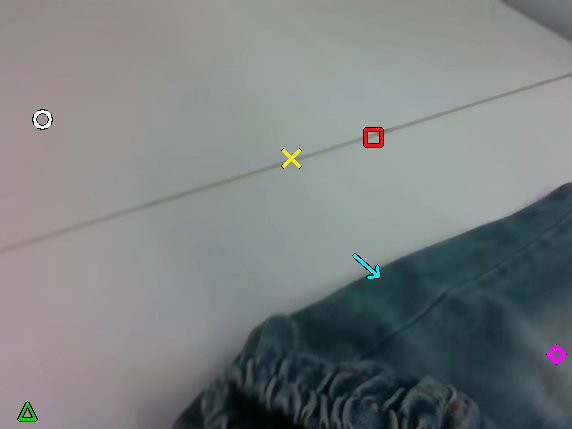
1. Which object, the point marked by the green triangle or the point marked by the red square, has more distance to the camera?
point marked by the red square
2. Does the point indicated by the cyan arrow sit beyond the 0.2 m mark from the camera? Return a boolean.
true
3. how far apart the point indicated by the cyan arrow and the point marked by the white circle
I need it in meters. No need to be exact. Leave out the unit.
0.31
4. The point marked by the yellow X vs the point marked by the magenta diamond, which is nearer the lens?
point marked by the magenta diamond
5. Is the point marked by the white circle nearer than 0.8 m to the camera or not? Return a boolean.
true
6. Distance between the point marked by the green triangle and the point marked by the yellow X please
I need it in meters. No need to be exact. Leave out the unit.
0.29
